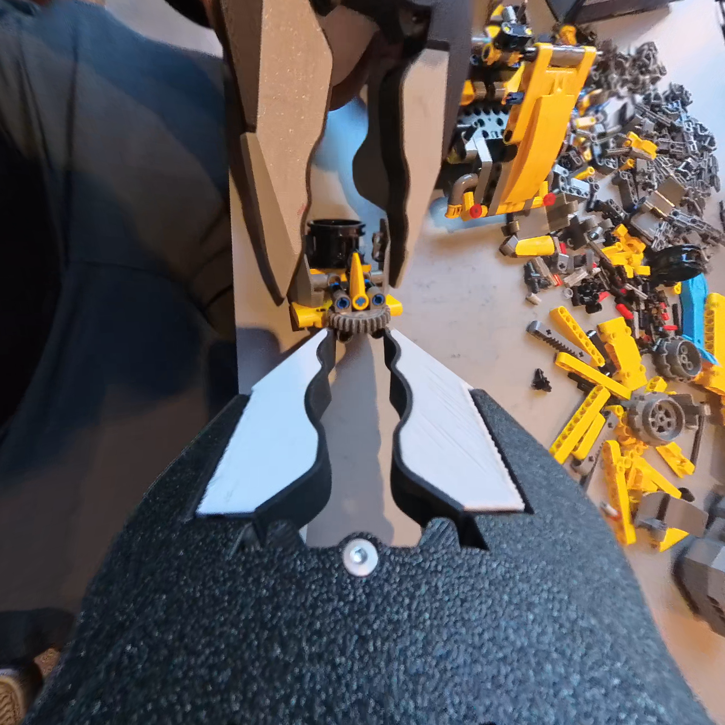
Which is closer to the camera if you compare the point at (654, 516) and the point at (323, 258)? the point at (323, 258)
How far apart are the point at (686, 8) and the point at (323, 258) in real space, point to point, in cm? No need to be exact. approximately 59 centimeters
Is the camera more than 60 centimeters away from the point at (693, 308)? (yes/no) no
